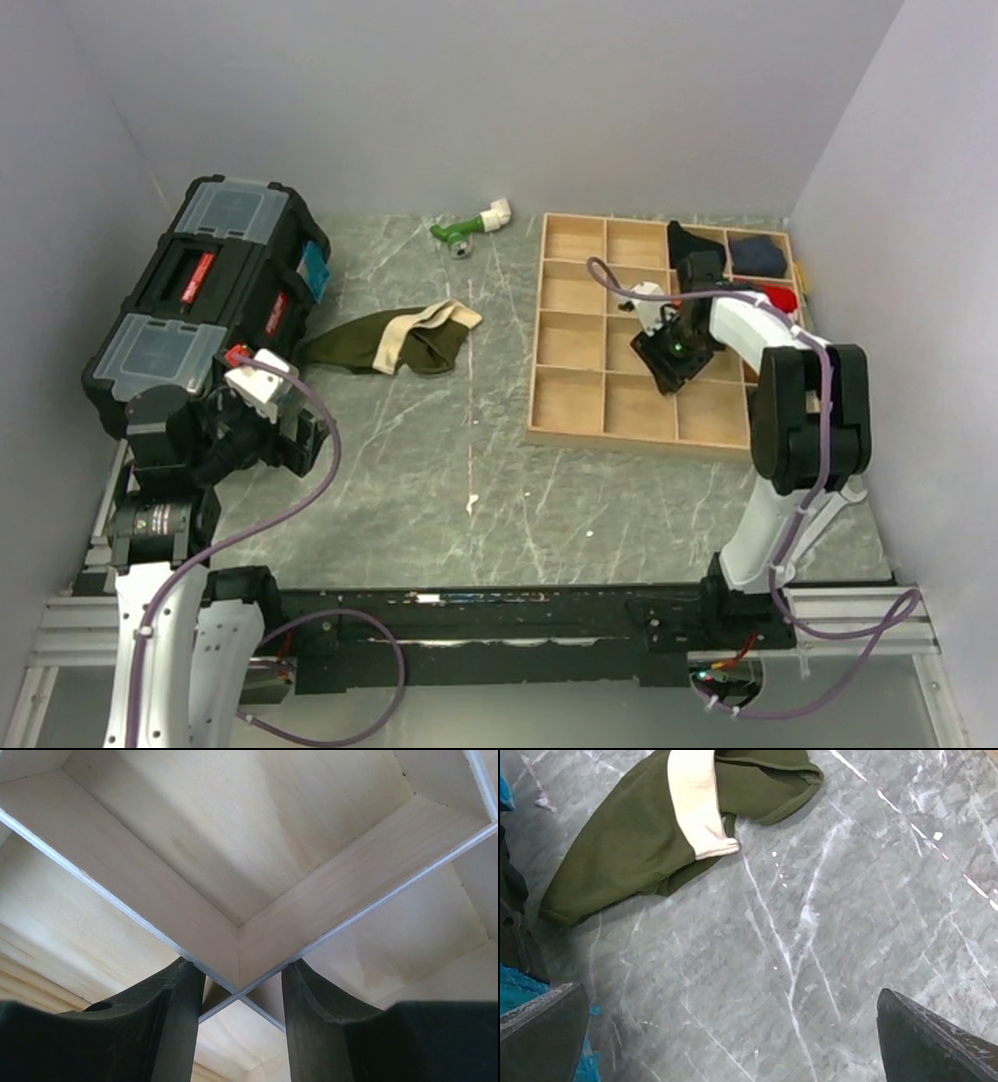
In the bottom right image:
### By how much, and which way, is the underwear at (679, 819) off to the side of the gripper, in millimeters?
Left by 52mm.

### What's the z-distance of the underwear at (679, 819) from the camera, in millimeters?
Roughly 394mm.

